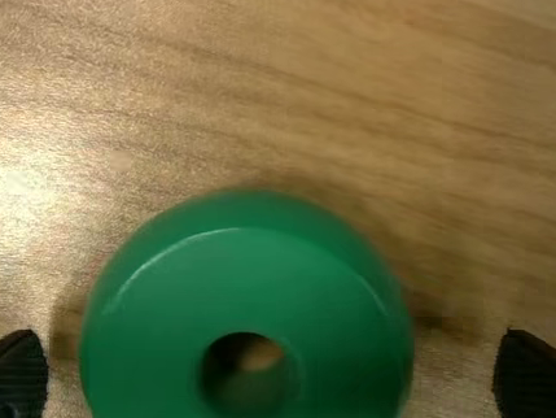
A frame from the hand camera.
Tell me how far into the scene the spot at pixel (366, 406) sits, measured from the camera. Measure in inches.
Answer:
The camera is 3.3 inches from the spot at pixel (366, 406).
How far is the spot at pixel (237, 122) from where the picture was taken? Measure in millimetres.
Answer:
It's about 94 millimetres away.
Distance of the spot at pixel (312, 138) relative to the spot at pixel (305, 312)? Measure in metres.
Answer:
Best guess: 0.033 metres.
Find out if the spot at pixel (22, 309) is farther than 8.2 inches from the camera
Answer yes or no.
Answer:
no
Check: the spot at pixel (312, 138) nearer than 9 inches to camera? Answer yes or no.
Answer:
yes
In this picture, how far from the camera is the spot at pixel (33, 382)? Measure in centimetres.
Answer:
Around 9.2 centimetres.
